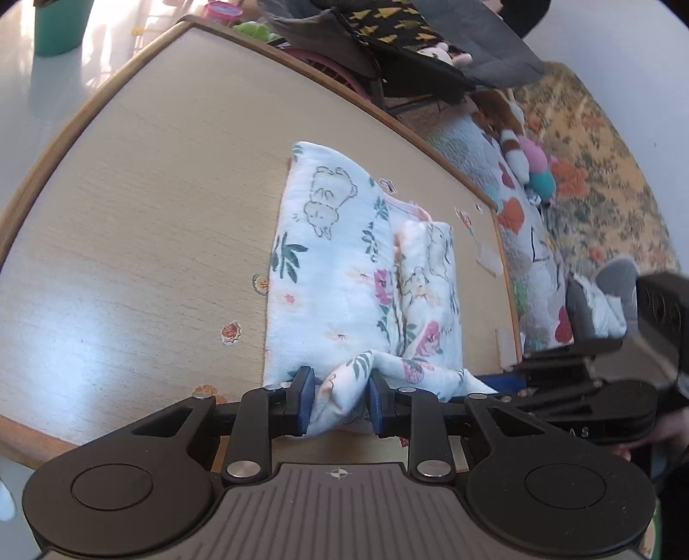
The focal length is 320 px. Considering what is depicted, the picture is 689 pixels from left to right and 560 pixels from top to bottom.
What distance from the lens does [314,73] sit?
0.307 m

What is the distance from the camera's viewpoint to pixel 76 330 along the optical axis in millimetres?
117

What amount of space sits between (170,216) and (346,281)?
11.7cm

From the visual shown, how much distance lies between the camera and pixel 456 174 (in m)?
0.433

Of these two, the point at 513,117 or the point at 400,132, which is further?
the point at 513,117

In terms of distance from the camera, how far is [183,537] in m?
0.037

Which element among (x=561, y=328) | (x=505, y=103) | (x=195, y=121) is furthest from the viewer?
(x=505, y=103)

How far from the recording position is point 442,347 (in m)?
0.227

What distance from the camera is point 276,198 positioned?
0.731 feet

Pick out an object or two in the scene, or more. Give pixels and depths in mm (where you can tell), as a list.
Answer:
- round wooden table (128, 194): 155 mm
- white baby garment (344, 267): 206 mm
- green bin (58, 26)

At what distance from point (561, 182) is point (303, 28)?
1194mm

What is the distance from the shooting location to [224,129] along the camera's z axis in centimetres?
21.5

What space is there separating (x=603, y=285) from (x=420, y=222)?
113.1 centimetres

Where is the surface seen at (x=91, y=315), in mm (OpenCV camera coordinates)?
(-127, 8, 125)

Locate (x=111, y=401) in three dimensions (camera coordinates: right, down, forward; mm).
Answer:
(-111, 49, 118)

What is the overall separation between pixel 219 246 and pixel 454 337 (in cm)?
18.9

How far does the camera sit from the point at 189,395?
14.4 centimetres

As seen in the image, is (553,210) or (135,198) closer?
(135,198)
